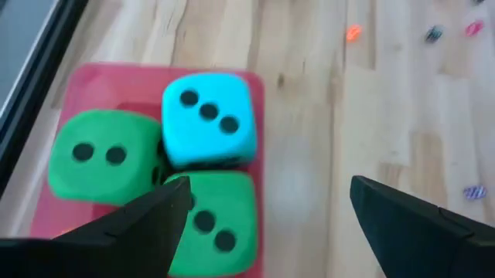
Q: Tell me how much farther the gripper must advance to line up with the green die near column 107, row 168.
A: 8.0 cm.
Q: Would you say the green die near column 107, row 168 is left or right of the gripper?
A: Left.
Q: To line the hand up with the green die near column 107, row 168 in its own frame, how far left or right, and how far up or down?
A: Left by 12.3 cm, then down by 3.2 cm.
